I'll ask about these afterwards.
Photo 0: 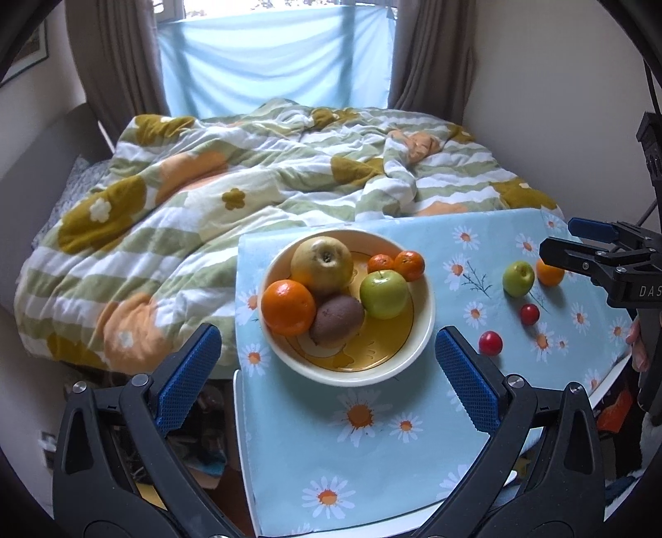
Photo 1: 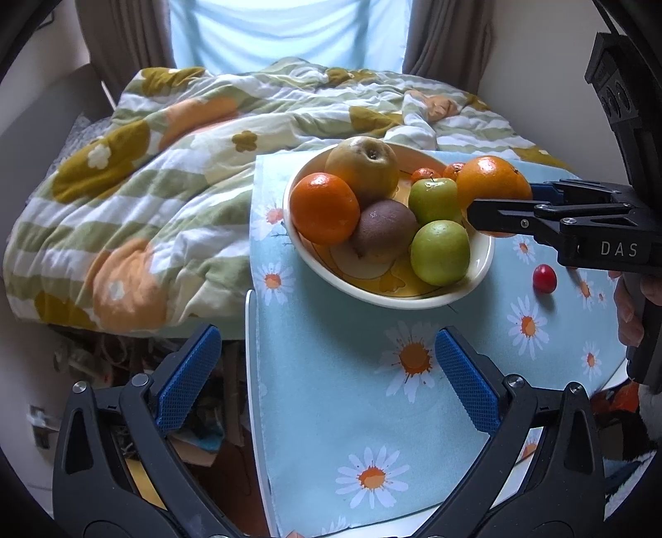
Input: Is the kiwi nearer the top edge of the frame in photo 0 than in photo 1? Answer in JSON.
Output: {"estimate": "no"}
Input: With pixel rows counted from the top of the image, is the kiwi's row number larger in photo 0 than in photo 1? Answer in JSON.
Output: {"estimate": "yes"}
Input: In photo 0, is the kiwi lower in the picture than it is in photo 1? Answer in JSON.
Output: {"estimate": "yes"}
